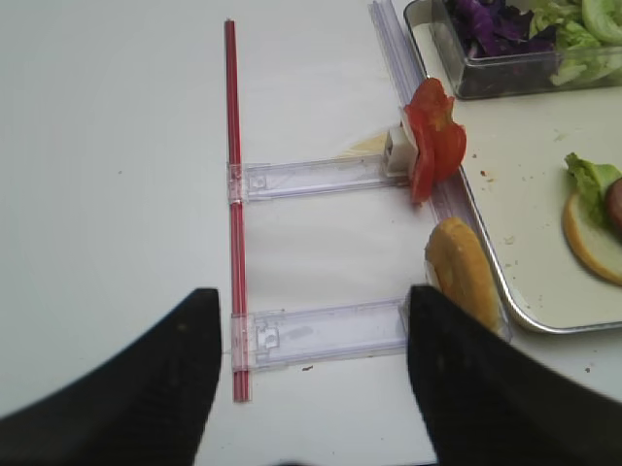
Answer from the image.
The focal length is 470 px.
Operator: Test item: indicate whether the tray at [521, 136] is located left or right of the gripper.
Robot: right
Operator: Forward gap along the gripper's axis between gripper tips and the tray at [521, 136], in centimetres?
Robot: 31.5 cm
